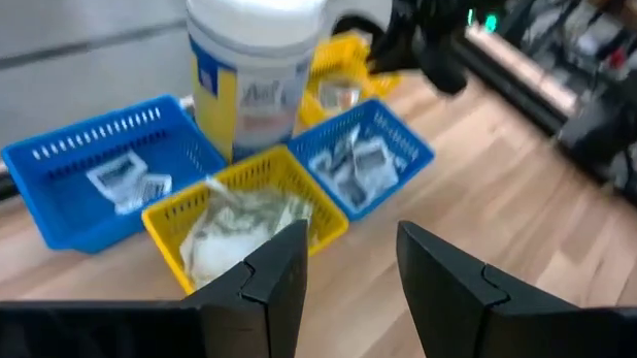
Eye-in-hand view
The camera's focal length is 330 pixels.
> What's the depth to the surface at column 316, row 319? I need it in inches. No need to be exact. Leave out the unit.
13
> When you look at this photo, can you tell me which of the two, the surface at column 262, row 253 or the surface at column 199, row 199, is positioned farther away from the camera that took it?
surface at column 199, row 199
> Relative to the surface at column 194, row 281, how far back does the surface at column 509, row 133 sit? I need it in inches. No need to be exact. Leave out the unit.
10
> What is the direct line distance between the surface at column 92, row 234 and the surface at column 199, row 199? I need it in inches. No need to be exact. Leave out the unit.
3
> From the camera's viewpoint, is the surface at column 426, row 346 closer in than the surface at column 92, row 234?
yes
> What's the 3D distance the surface at column 426, row 346 to the surface at column 509, row 133? I need it in inches. No need to be exact. Leave out the unit.
23
